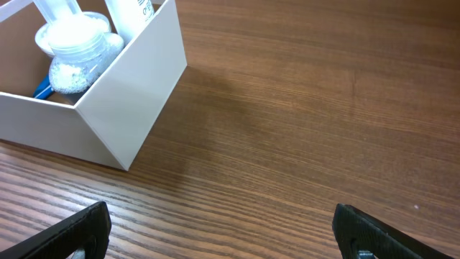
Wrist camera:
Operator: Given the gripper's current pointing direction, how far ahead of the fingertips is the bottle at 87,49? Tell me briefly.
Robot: Approximately 4.9 inches.
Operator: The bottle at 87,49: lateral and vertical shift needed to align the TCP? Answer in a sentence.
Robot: Shift it 4.5 inches to the left and 2.0 inches up.
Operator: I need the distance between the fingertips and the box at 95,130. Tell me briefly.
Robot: approx 5.8 inches
